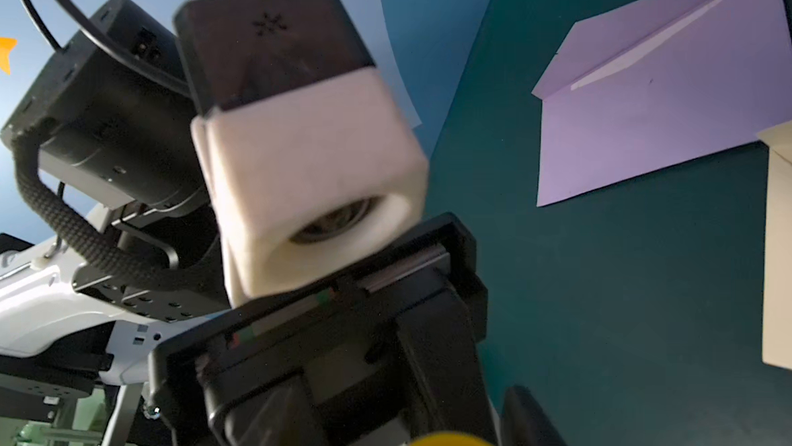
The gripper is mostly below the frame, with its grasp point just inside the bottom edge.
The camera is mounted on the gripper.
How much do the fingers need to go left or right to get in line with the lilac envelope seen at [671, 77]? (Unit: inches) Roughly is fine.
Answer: 8in to the right
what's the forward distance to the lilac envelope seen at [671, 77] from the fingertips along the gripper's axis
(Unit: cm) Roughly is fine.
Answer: 27cm
